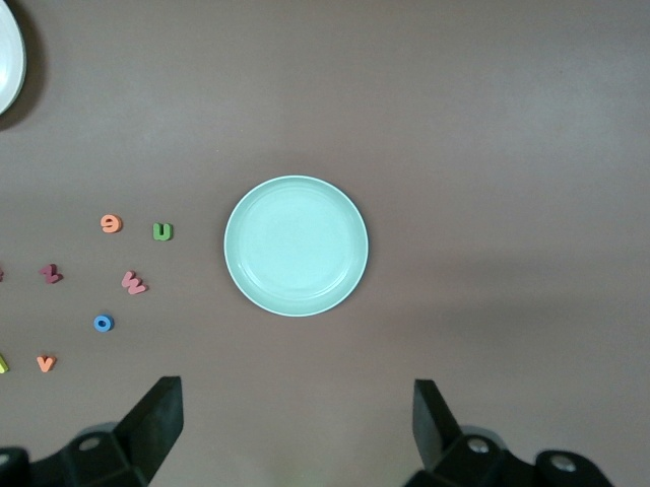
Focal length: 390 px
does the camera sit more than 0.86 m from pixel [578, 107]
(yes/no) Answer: No.
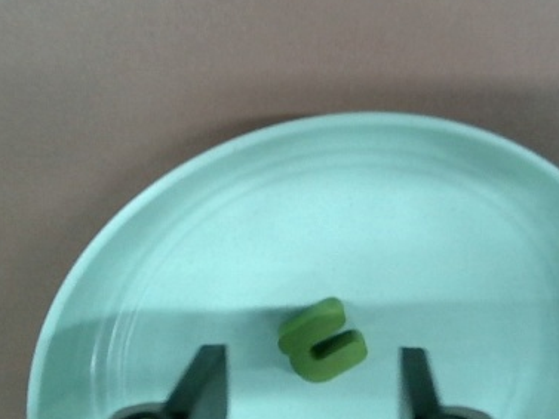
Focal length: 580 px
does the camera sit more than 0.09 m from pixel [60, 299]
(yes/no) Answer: Yes.
